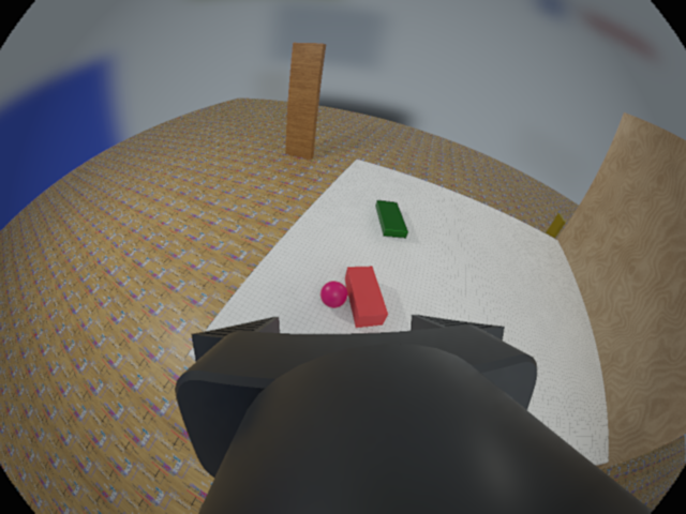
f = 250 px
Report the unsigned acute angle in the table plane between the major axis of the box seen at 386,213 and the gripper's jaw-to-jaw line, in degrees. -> approximately 90°
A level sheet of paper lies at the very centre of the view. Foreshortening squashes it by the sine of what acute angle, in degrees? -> approximately 44°
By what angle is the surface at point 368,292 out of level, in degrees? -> approximately 0°
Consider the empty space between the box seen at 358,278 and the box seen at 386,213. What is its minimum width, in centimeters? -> approximately 13 centimeters
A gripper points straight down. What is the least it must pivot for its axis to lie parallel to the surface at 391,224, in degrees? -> approximately 89°
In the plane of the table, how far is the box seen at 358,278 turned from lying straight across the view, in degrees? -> approximately 80°
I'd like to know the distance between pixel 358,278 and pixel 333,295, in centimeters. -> approximately 5 centimeters
